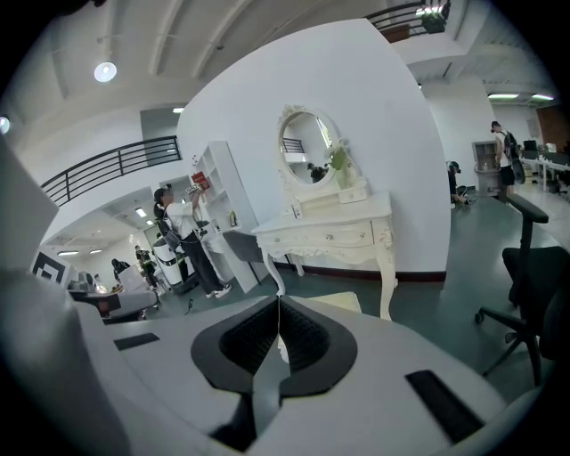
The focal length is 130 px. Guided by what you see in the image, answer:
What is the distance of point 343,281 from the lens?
3.909ft

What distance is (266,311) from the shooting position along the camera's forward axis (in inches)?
3.58

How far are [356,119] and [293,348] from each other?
1100 millimetres

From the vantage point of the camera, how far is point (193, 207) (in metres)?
1.414

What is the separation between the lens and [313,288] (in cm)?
127.0

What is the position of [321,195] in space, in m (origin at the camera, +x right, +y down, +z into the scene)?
(0.280, -0.242, 0.939)

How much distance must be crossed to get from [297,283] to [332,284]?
38.2 centimetres

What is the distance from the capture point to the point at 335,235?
0.646 metres

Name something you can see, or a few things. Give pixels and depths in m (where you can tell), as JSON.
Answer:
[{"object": "table", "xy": [329, 234], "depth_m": 0.670}, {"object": "stool", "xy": [335, 303]}]

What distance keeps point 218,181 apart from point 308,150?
1192 millimetres

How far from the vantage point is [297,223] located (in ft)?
2.603

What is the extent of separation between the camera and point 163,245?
6.148ft

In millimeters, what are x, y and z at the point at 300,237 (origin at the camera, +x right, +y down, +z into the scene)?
(114, 52, 831)

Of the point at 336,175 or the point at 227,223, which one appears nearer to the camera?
the point at 336,175

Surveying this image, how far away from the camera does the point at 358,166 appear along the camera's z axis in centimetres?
80.1

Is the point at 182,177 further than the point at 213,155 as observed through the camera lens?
Yes

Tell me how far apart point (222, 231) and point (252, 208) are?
75.7 cm

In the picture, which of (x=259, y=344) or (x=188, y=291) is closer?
(x=259, y=344)
